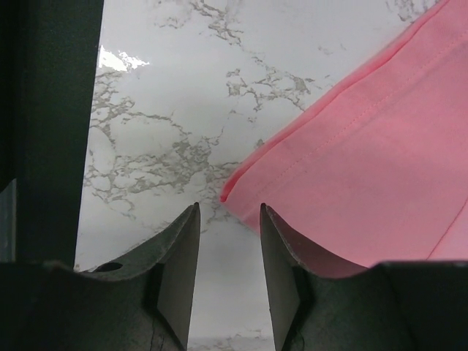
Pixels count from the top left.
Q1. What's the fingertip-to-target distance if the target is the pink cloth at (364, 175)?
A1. Close to 8.4 cm.

